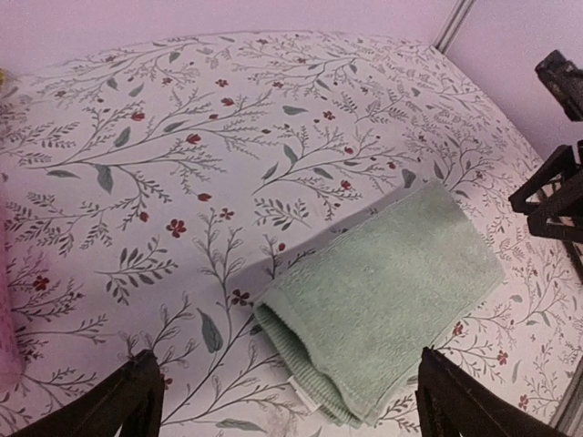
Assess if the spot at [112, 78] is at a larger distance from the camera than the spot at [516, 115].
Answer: No.
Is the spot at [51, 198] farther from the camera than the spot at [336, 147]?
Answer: No.
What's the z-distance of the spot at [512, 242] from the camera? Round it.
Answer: 0.34 m.
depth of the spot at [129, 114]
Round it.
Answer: 0.30 m.
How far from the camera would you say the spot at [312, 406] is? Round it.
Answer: 0.19 m.
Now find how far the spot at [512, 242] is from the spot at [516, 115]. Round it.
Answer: 0.43 m.
